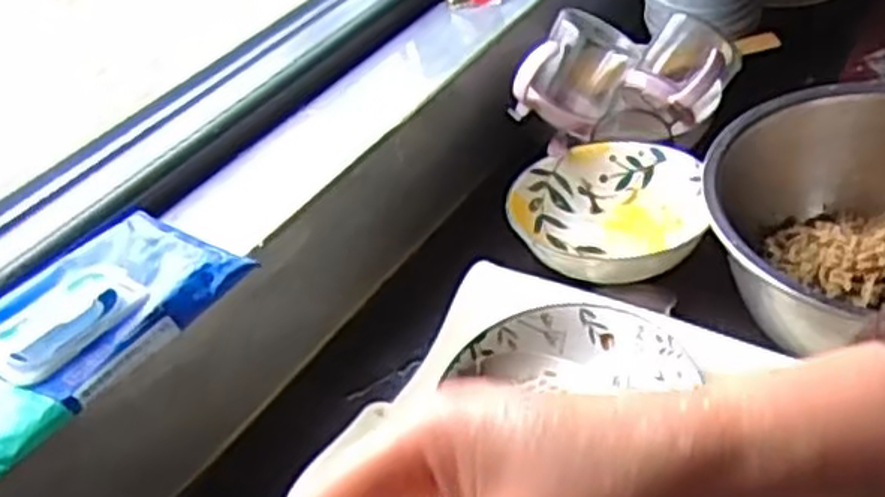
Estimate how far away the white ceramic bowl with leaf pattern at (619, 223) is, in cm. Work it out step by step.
Edge pixels: (505, 215), (709, 215)
Physical size ~ 18.0 cm
Apparent size = 709 - 505 = 204 px
Focal length ~ 950 px
Depth = focal length * physical size / apparent size = 950 * 18.0 / 204 = 83.8 cm
